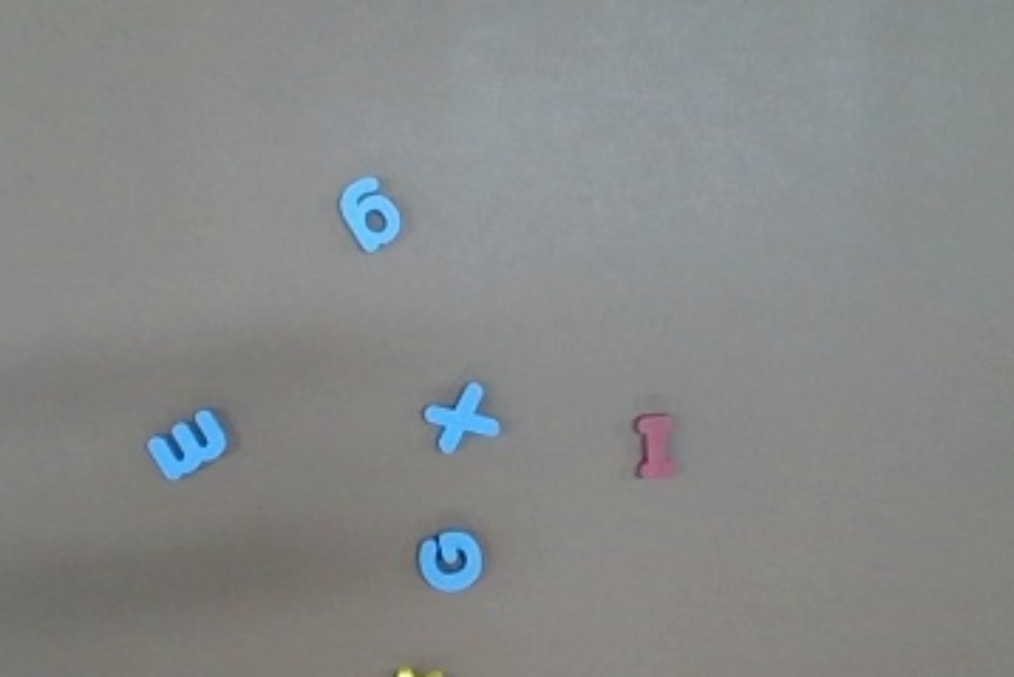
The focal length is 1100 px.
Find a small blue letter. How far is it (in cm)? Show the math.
Location: (179, 454)
Opposite edges: (158, 461), (221, 429)
Span in the image = sqrt((221 - 158)^2 + (461 - 429)^2) = 71 px
Physical span: about 3.6 cm
Distance from the camera = focal length * physical span / span in the image = 1100 * 3.6 / 71 = 55.8 cm
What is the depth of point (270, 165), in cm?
52.7
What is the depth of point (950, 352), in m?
0.545
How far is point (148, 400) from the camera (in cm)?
54.8
